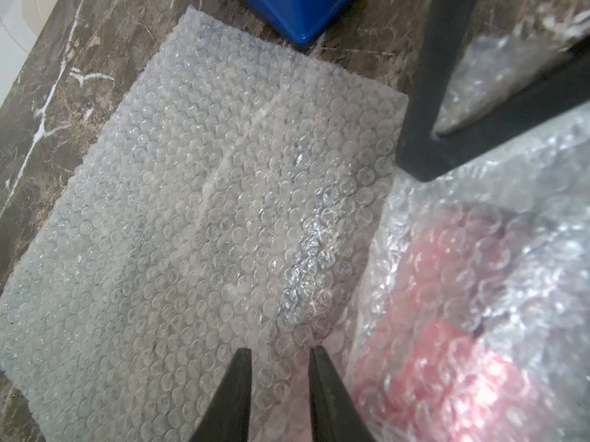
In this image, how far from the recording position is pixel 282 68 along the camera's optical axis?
17.4 centimetres

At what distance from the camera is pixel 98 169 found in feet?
0.628

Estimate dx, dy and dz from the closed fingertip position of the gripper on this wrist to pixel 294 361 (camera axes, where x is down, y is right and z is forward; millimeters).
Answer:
(22, 5, 41)

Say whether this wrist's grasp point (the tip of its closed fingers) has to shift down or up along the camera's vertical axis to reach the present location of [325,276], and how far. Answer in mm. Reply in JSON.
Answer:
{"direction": "up", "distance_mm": 21}

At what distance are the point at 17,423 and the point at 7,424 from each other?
0.037 ft

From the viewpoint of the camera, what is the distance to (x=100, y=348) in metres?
0.167

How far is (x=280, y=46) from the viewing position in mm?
178

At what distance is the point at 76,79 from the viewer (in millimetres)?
237

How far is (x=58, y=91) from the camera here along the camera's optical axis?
0.241m

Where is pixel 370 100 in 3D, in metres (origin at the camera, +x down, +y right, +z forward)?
(-0.069, 0.045, 0.154)

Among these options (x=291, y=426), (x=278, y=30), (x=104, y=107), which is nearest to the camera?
(x=291, y=426)

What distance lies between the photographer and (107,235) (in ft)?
0.604

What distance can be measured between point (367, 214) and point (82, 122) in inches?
10.52

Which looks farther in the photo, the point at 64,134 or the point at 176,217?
the point at 64,134

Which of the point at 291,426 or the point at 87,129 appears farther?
the point at 87,129

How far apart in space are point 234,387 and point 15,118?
0.372 meters

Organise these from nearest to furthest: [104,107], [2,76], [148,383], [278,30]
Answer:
[148,383] → [278,30] → [104,107] → [2,76]

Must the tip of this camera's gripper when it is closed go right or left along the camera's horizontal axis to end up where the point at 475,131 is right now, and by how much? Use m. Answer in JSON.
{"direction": "right", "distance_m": 0.062}

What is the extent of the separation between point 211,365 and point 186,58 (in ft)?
0.718

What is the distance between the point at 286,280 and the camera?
145 millimetres

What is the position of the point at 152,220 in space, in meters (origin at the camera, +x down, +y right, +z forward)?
(-0.001, -0.106, 0.178)

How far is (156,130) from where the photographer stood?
19.1cm

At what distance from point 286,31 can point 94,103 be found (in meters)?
0.193

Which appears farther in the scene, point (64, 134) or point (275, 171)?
point (64, 134)

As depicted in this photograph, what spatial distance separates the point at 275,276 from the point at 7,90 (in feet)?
1.356

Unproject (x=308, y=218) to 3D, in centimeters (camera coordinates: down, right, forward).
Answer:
(-0.1, 0.7, 14.8)

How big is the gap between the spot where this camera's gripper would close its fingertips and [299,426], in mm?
61
